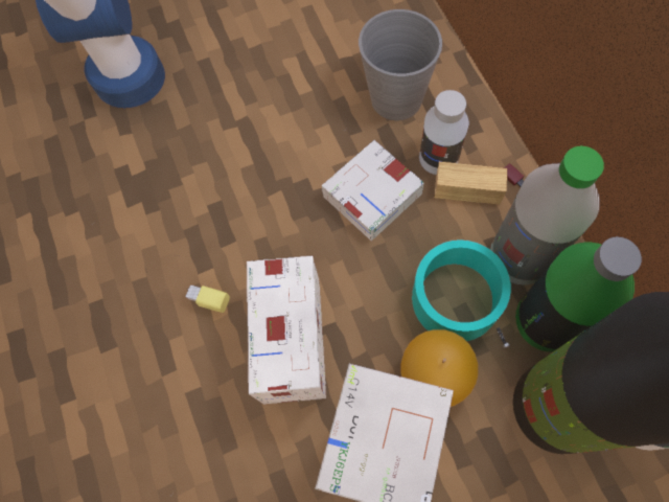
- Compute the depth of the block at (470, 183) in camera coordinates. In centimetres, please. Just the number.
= 60.2
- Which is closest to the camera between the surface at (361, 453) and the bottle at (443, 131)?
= surface at (361, 453)
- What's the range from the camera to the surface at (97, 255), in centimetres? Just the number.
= 63.1
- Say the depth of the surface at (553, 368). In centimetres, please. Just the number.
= 43.0
